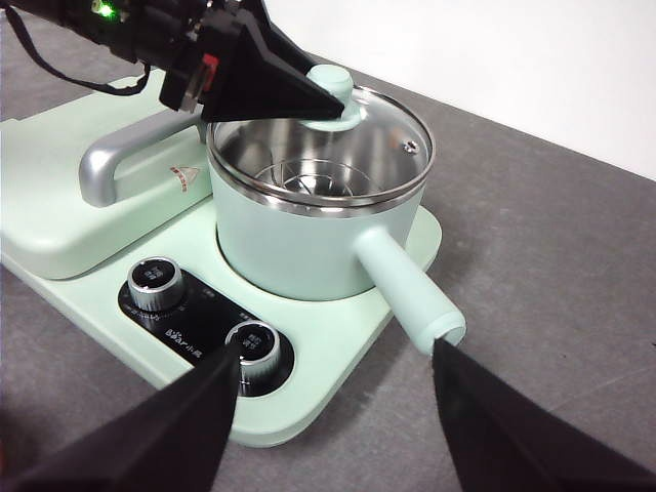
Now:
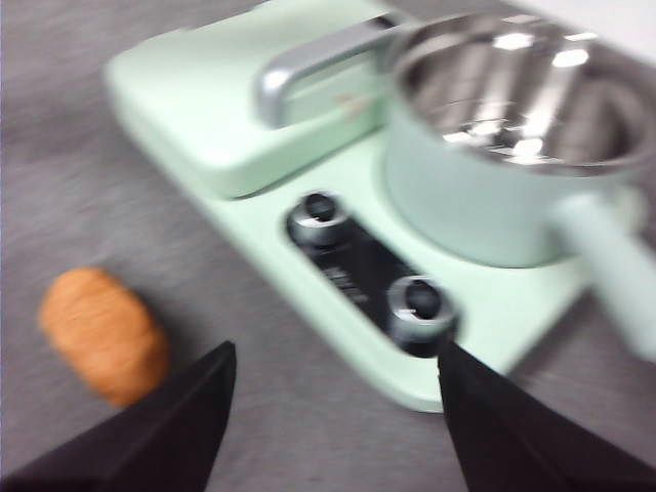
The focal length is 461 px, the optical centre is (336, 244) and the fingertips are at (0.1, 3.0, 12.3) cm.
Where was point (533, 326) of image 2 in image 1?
[354, 347]
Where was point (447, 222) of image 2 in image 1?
[271, 269]
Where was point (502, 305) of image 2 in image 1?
[327, 334]
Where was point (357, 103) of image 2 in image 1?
[189, 172]
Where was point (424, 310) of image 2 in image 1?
[257, 351]
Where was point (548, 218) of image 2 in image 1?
[349, 250]
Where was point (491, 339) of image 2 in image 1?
[319, 367]
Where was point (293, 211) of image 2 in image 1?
[128, 282]
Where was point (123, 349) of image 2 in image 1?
out of view
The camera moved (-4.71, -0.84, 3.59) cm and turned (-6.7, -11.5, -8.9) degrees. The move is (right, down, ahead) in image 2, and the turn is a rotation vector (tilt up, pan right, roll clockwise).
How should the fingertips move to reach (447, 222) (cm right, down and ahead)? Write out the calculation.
Match in image 1: (271, 269)
Lens distortion: small
With the camera's turn undone = (271, 269) rotated by (6.7, 11.5, 8.9) degrees = (365, 212)
Shift in x = 365 − 447 = -82 px
Pixels from centre = 365 − 336 = 29 px
Depth = (focal length × move right − pixels from centre × move ahead) ÷ shift = (461 × (-4.71) − 29 × 3.59) ÷ (-82) = (-2171.31 − 104.11) ÷ (-82) = -2275.42 ÷ (-82) = 27.7 cm
Right of the camera = (x − centre x) × depth ÷ focal length = (447 − 336) × 27.7 ÷ 461 = 6.7 cm
Down from the camera = (y − centre y) × depth ÷ focal length = (222 − 244) × 27.7 ÷ 461 = -1.3 cm
Offset = (right, down, depth) − fingertips = (6.7, -1.3, 27.7) − (0.1, 3.0, 12.3) = (6.6, -4.3, 15.4) cm
Would the fingertips close on that exact spot? no
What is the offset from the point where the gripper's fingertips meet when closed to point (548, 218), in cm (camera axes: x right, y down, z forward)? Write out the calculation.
Match in image 1: (349, 250)
Lens distortion: small
With the camera's turn undone = (349, 250) rotated by (6.7, 11.5, 8.9) degrees = (447, 205)
Shift in x = 447 − 548 = -101 px
Pixels from centre = 447 − 336 = 111 px
Depth = (focal length × move right − pixels from centre × move ahead) ÷ shift = (461 × (-4.71) − 111 × 3.59) ÷ (-101) = (-2171.31 − 398.49) ÷ (-101) = -2569.8 ÷ (-101) = 25.4 cm
Right of the camera = (x − centre x) × depth ÷ focal length = (548 − 336) × 25.4 ÷ 461 = 11.7 cm
Down from the camera = (y − centre y) × depth ÷ focal length = (218 − 244) × 25.4 ÷ 461 = -1.4 cm
Offset = (right, down, depth) − fingertips = (11.7, -1.4, 25.4) − (0.1, 3.0, 12.3) = (11.6, -4.4, 13.1) cm
Would the fingertips close on that exact spot? no
